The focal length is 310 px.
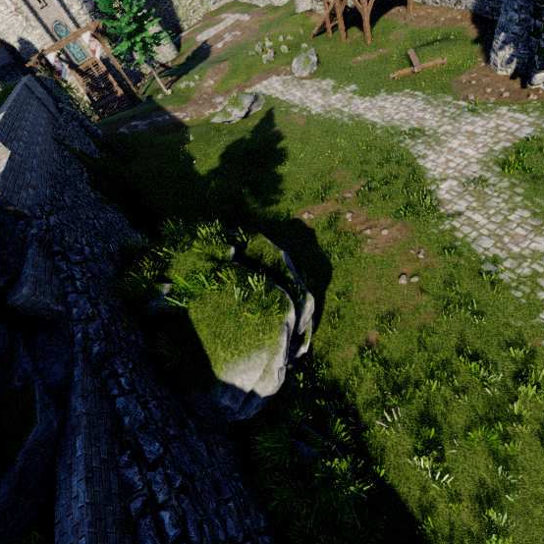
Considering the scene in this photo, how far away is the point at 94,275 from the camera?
8.57 m

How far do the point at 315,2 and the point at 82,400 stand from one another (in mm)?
38161

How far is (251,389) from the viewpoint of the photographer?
719 centimetres

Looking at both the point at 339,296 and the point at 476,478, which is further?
the point at 339,296

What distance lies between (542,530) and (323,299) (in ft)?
23.9

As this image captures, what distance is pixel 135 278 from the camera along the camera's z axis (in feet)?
29.8

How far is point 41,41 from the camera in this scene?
3478 cm

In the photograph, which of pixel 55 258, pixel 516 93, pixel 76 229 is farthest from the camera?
pixel 516 93

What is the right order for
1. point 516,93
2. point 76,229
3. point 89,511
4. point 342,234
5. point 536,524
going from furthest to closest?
point 516,93 → point 342,234 → point 76,229 → point 536,524 → point 89,511

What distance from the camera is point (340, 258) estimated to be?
39.2ft

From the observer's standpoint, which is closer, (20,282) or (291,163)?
(20,282)

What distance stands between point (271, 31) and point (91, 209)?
2882 cm

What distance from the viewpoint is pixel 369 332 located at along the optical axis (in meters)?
9.79

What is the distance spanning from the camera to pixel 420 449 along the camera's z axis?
24.0ft

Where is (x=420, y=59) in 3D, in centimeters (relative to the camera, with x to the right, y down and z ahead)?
(894, -1277, 1861)

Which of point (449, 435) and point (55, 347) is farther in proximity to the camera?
point (449, 435)

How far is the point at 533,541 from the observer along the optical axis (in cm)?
608

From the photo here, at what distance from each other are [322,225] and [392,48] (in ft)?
53.5

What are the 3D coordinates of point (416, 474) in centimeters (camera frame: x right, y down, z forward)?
(336, 469, 732)

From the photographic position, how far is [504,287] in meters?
9.13

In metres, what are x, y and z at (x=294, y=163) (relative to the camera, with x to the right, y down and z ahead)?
(1.23, -5.95, 17.10)

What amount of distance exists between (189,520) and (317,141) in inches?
680

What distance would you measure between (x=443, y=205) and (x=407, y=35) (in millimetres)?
17070
